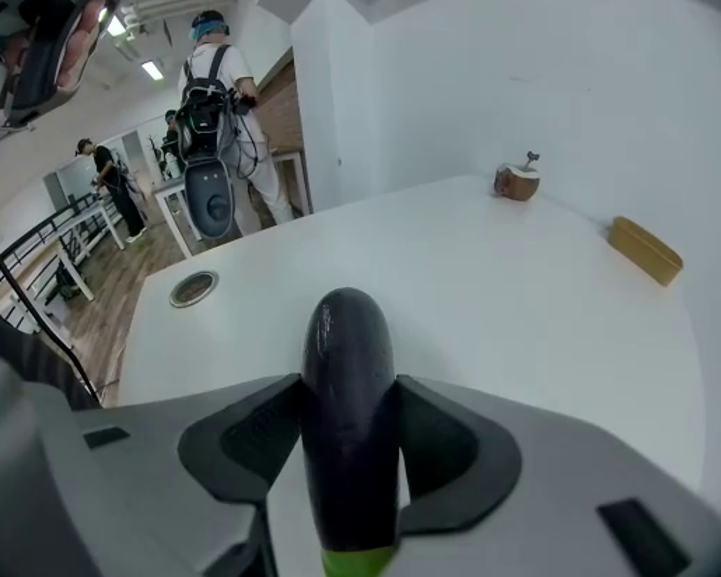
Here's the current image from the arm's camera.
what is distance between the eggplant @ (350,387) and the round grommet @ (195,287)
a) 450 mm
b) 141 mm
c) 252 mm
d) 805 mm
c) 252 mm
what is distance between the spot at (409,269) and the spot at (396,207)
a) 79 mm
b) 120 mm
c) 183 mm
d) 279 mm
c) 183 mm
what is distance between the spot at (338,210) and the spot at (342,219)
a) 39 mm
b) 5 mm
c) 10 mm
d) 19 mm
a) 39 mm
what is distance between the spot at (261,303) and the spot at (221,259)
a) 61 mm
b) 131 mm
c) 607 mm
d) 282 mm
b) 131 mm
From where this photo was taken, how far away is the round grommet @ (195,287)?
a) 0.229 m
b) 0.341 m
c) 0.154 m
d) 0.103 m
a) 0.229 m
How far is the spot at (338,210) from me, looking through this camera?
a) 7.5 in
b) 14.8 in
b) 14.8 in
